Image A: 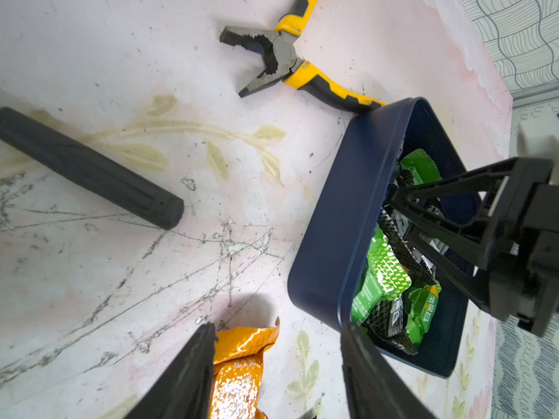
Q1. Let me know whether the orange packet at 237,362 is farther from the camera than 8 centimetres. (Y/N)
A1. Y

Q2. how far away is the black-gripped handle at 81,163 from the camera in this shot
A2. 10.6 centimetres

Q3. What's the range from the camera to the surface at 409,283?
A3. 19.2 centimetres

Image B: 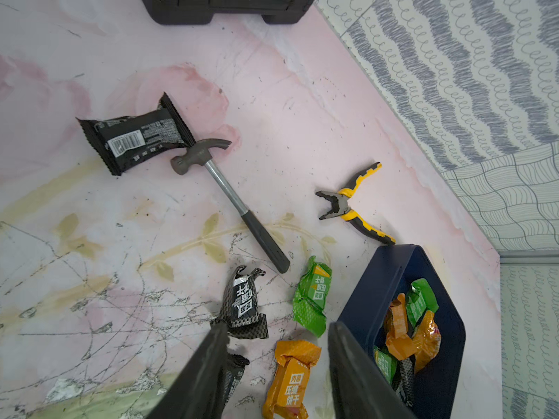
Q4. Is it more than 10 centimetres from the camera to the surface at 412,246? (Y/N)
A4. Y

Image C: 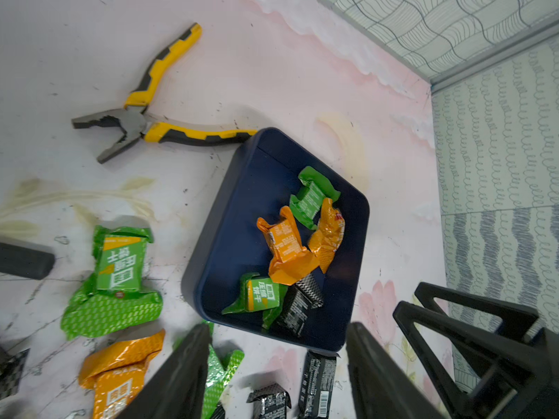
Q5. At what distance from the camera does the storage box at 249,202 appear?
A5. 28.5 centimetres

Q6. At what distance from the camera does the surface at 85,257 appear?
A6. 19.8 centimetres

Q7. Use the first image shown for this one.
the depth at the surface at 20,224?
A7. 10.5 centimetres

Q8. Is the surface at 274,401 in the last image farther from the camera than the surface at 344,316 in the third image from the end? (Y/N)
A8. Y

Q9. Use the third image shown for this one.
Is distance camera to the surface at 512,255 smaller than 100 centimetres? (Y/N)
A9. Y

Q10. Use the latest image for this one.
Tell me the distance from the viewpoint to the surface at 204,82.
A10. 27.1 centimetres

